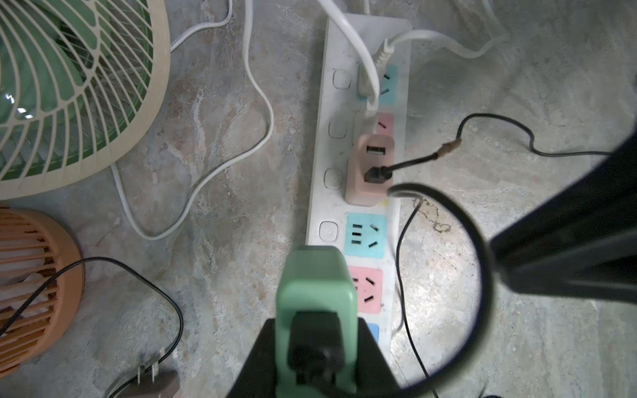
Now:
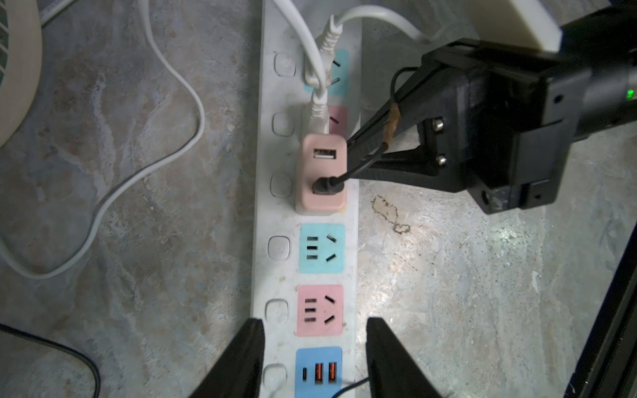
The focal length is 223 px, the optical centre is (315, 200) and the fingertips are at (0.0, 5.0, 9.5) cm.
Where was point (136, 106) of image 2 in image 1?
[223, 113]
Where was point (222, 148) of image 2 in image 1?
[284, 148]
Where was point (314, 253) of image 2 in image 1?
[358, 238]
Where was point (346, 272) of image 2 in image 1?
[386, 258]
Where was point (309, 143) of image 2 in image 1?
[363, 141]
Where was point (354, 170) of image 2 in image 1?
[402, 163]
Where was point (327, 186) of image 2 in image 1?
[378, 174]
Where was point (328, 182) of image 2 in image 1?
[379, 171]
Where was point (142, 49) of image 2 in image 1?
[230, 70]
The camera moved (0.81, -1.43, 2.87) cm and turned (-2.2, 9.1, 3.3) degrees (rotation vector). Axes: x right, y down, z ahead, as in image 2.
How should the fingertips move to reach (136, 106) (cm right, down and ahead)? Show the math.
Match in image 1: (223, 113)
Lens distortion: small
With the camera's turn undone = (223, 113) rotated by (2.2, -9.1, -3.3) degrees = (170, 102)
Disparity in x = 170 - 136 = 34 px
Pixels from centre = 170 - 315 = -145 px
Depth = (focal length × move right - pixels from centre × move ahead) / disparity = (223 × 0.81 - (-145) × 2.87) / 34 = (180.63 - (-416.15)) / 34 = 596.78 / 34 = 17.6 cm
Right of the camera ≈ -14.1 cm
Down from the camera ≈ -7.0 cm
From the fingertips = (right, down, depth) - fingertips = (-14.1, -7.0, 17.6) - (0.0, 5.0, 9.5) = (-14.1, -12.0, 8.1) cm
Would the fingertips close on that exact spot? no
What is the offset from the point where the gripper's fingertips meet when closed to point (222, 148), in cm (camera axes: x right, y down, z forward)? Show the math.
Match in image 1: (284, 148)
Lens distortion: small
With the camera's turn undone = (284, 148) rotated by (2.2, -9.1, -3.3) degrees = (243, 140)
Disparity in x = 243 - 222 = 21 px
Pixels from centre = 243 - 315 = -72 px
Depth = (focal length × move right - pixels from centre × move ahead) / disparity = (223 × 0.81 - (-72) × 2.87) / 21 = (180.63 - (-206.64)) / 21 = 387.27 / 21 = 18.4 cm
Right of the camera ≈ -7.7 cm
Down from the camera ≈ -4.0 cm
From the fingertips = (right, down, depth) - fingertips = (-7.7, -4.0, 18.4) - (0.0, 5.0, 9.5) = (-7.7, -9.0, 8.9) cm
Would the fingertips close on that exact spot? no
